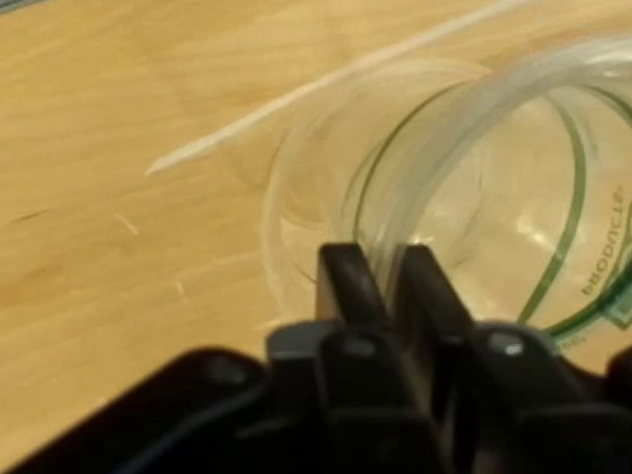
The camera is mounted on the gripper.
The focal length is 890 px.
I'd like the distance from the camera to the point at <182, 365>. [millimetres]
about 118 mm
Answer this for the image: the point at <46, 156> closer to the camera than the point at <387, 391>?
no
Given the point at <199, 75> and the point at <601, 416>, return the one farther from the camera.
the point at <199, 75>
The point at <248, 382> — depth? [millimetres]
about 115 mm
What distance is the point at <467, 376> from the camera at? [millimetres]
about 125 mm
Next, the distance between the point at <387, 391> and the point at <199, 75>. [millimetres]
about 240 mm
